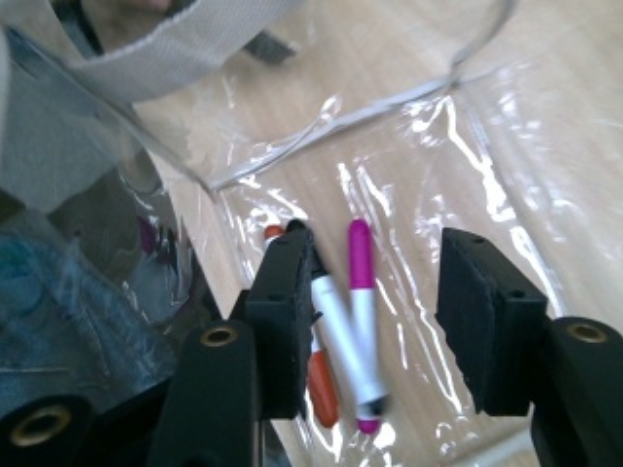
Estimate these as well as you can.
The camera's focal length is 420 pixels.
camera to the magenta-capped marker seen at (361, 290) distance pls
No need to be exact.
Roughly 11 inches

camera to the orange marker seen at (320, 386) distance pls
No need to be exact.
Roughly 11 inches

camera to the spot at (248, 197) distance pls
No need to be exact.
Roughly 12 inches

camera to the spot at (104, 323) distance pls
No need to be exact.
Roughly 13 inches

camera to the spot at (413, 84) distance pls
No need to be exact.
Roughly 12 inches

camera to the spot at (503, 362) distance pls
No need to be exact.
Roughly 3 inches

